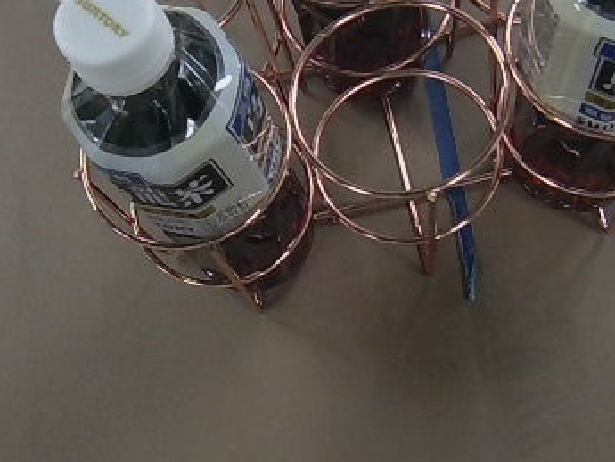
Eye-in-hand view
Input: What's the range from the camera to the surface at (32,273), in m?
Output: 0.450
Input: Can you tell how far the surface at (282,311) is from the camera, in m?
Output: 0.421
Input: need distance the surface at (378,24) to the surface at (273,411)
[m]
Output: 0.191
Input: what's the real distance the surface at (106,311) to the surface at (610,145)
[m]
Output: 0.262
